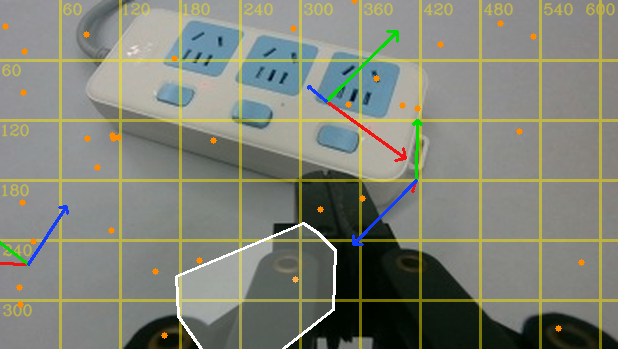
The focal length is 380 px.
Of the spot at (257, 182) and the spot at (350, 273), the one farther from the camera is the spot at (257, 182).
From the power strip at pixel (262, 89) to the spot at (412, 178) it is 88 mm.
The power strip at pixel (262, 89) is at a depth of 185 mm.
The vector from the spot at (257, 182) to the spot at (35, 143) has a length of 131 mm.
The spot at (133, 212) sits 189 mm from the camera.
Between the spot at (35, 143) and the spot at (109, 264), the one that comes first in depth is the spot at (109, 264).
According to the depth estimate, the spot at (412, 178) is 196 mm from the camera.
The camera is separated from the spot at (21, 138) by 211 mm.
